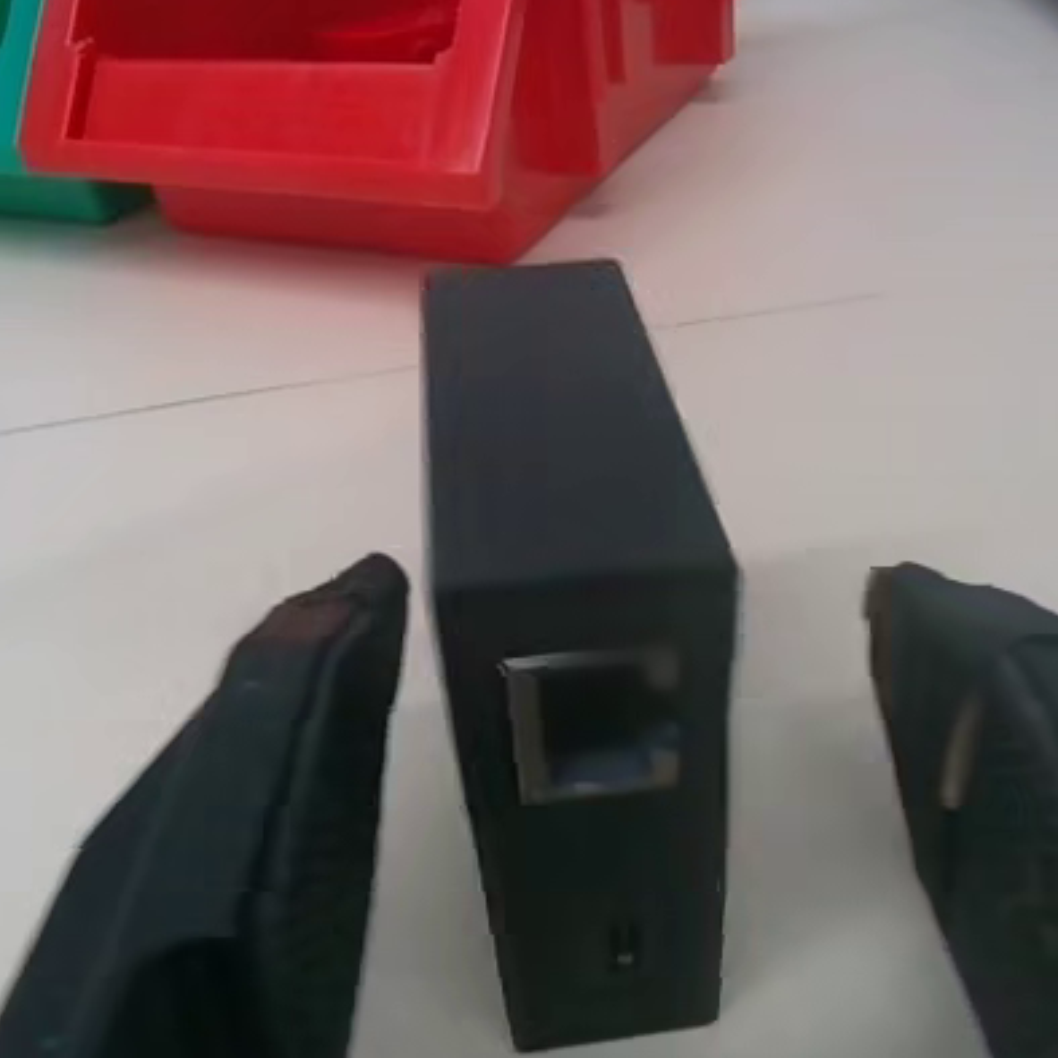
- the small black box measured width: 0.021 m
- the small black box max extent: 0.076 m
